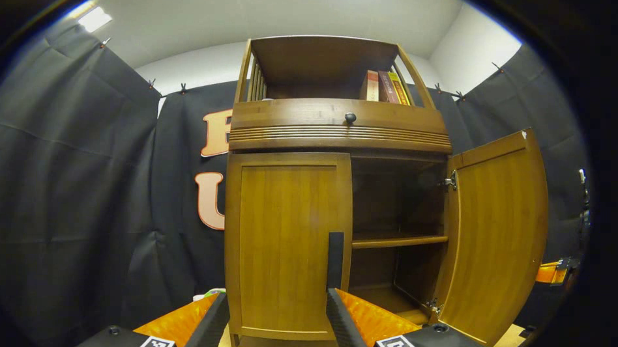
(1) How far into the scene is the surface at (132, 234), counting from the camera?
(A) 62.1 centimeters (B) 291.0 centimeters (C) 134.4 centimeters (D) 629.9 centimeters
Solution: (A) 62.1 centimeters
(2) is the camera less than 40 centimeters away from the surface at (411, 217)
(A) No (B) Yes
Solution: (A) No
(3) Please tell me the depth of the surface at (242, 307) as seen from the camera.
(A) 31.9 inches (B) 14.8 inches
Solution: (B) 14.8 inches
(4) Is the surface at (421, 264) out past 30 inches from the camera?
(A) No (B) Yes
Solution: (A) No
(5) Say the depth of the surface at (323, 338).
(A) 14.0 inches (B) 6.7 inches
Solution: (A) 14.0 inches
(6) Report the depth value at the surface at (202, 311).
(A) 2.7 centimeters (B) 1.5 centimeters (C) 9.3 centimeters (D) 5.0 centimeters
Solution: (C) 9.3 centimeters
